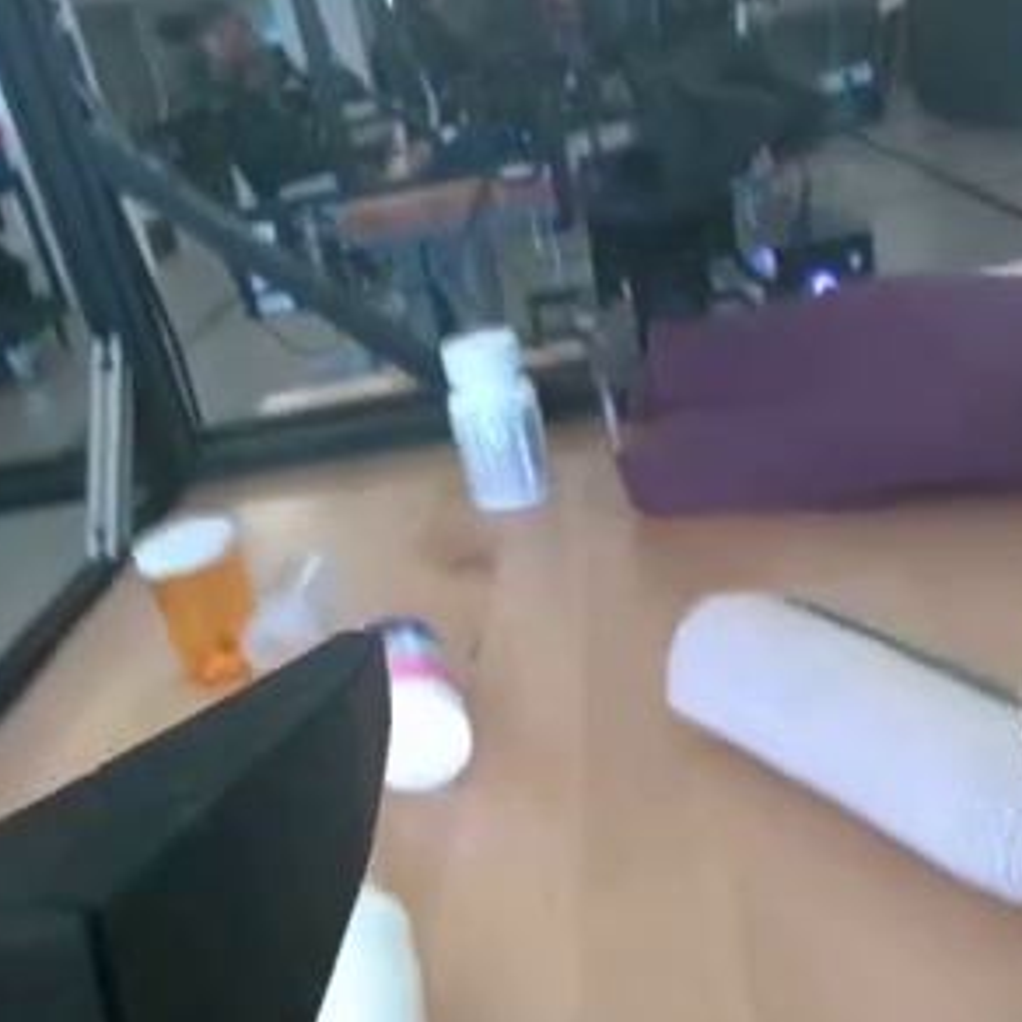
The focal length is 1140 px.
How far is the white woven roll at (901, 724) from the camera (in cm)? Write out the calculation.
True span ≈ 5.1 cm
Opposite edges: (850, 811), (935, 667)
Span in the image = √((935 − 850)² + (811 − 667)²) = 167 px
Depth = focal length × true span ÷ span in the image = 1140 × 5.1 ÷ 167 = 34.8 cm
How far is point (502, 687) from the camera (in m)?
0.468
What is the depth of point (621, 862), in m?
0.358
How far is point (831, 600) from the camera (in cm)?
48.2
